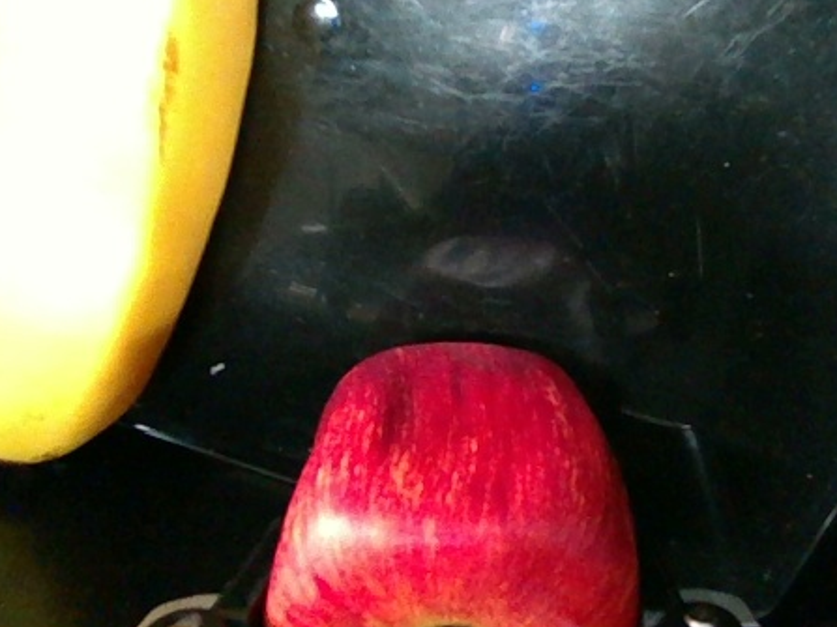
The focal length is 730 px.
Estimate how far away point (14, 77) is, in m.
0.115
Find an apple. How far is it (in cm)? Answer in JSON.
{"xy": [450, 528], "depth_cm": 10.0}
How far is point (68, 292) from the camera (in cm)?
12.9
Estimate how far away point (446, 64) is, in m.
0.137
